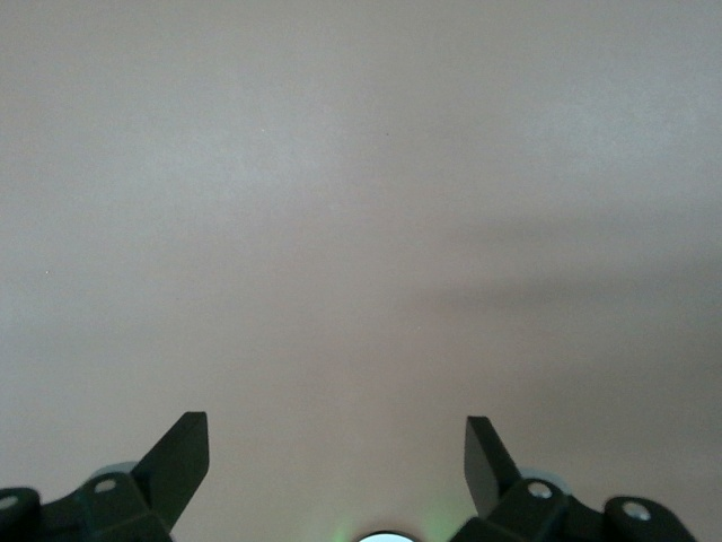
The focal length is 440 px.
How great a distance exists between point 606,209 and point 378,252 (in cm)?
31.2

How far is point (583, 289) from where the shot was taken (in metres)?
0.607

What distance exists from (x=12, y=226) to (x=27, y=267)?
0.060m

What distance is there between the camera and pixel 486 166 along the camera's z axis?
581 mm

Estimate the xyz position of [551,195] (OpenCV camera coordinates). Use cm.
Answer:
(25.0, -10.7, 58.4)

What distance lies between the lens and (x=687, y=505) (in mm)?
662

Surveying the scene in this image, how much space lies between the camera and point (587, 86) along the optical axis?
0.556m

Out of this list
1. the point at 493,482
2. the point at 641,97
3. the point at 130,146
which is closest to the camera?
the point at 493,482

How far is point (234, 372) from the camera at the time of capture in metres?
0.652

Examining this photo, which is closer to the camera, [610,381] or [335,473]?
[610,381]

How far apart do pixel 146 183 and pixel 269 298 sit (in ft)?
0.764

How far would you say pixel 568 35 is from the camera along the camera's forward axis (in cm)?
54.6

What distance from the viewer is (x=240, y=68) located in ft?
1.870

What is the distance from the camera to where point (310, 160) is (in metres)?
0.589

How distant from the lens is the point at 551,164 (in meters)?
0.577

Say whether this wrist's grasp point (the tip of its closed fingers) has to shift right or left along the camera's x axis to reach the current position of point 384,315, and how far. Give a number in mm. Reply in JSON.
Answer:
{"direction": "right", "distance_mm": 38}

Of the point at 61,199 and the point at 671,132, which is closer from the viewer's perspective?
the point at 671,132

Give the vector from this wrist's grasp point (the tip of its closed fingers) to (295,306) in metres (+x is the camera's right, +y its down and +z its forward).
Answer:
(-0.089, -0.018, 0.464)

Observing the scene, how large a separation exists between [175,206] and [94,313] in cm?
20.8

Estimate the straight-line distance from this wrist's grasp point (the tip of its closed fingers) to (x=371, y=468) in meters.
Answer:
0.560

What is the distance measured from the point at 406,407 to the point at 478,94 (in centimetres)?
44.7

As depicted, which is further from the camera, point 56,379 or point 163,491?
point 56,379

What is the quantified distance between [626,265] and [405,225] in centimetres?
31.0

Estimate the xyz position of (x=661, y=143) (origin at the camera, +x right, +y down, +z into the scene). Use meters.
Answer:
(0.388, -0.172, 0.566)

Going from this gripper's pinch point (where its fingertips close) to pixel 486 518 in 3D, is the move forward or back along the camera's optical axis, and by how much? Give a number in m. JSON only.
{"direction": "back", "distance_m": 0.074}

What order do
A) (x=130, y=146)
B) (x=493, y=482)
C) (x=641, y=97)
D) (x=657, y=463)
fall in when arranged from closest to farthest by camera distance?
(x=493, y=482) → (x=641, y=97) → (x=130, y=146) → (x=657, y=463)

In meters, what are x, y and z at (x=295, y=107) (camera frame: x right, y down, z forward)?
(-0.092, -0.222, 0.577)
